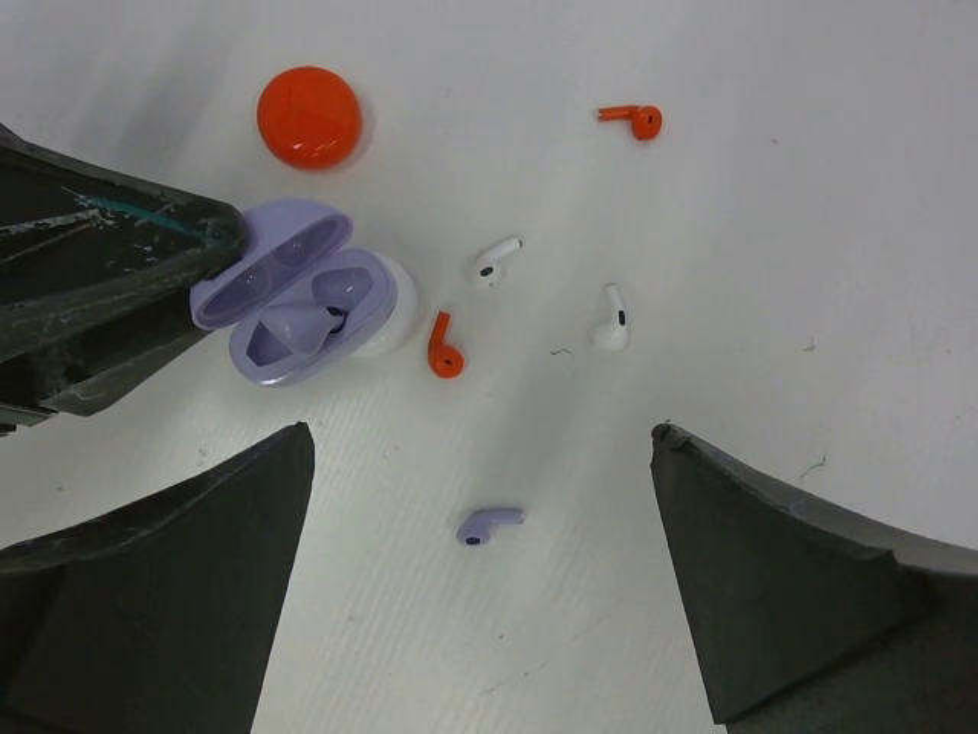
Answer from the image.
If each object's y is its pixel distance from the top edge of the image, which is farther from zero, the lavender earbud at (x=474, y=534) or the white earbud at (x=608, y=337)?

The lavender earbud

Should a stitched panorama frame go on the right or left edge to reveal more space on the side of the gripper opposite the white earbud at (x=608, y=337)?

Left

For the slowest grab of the rounded lavender charging case at (x=307, y=305), should the gripper parked at the left or right edge of the picture be used?

Right

